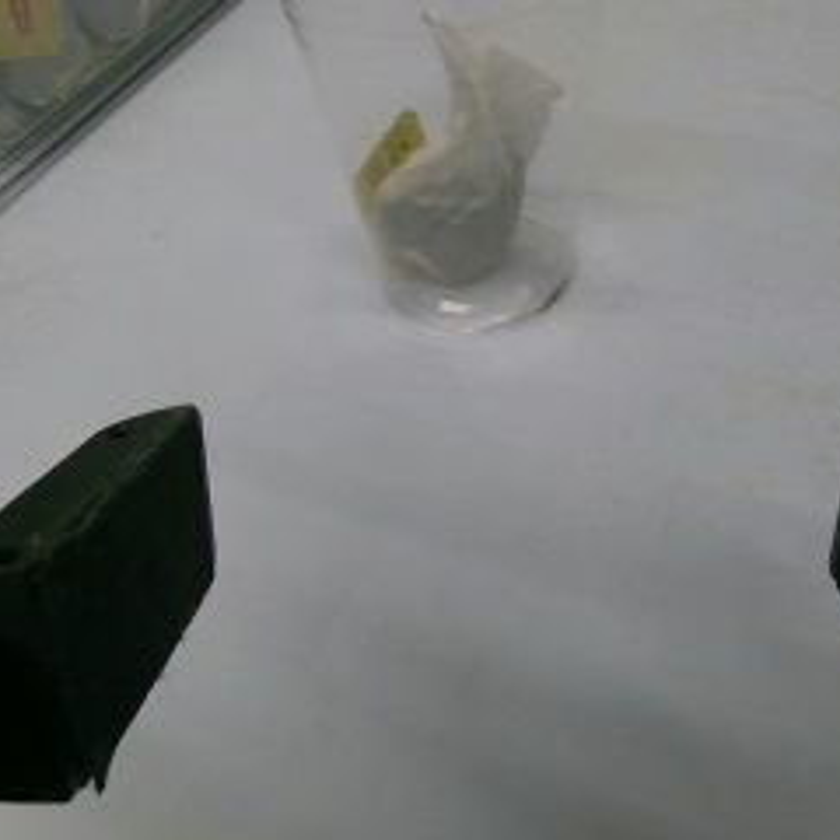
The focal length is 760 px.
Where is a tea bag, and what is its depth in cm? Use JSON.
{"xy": [446, 201], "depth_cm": 16.8}
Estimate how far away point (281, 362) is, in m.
0.182
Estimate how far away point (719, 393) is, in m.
0.161
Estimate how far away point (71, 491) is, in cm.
7.1
